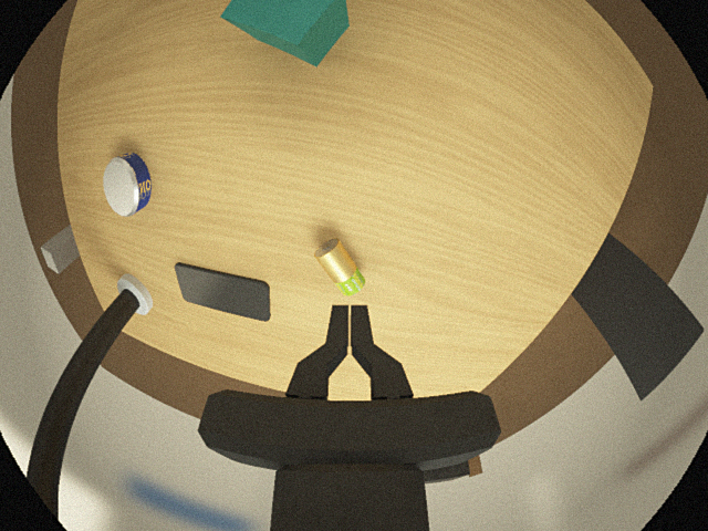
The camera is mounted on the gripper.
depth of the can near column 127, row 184 0.196 m.
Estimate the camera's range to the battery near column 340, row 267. 0.260 m.
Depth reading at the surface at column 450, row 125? 0.201 m.
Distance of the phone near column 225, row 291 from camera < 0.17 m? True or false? False.
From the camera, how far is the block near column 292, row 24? 0.099 m.
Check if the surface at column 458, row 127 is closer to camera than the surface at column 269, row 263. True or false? True.
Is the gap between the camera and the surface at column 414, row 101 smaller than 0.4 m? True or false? True.
